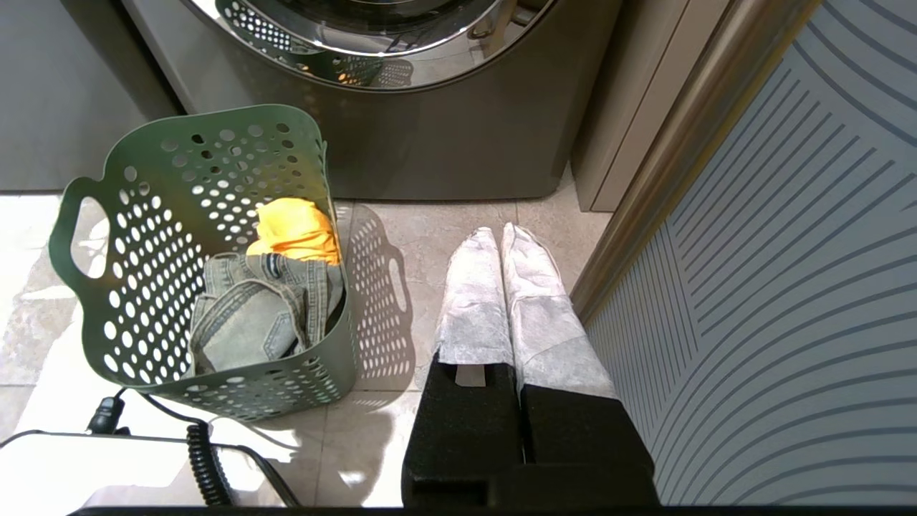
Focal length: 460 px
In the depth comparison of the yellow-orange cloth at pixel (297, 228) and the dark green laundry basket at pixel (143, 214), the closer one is the dark green laundry basket.
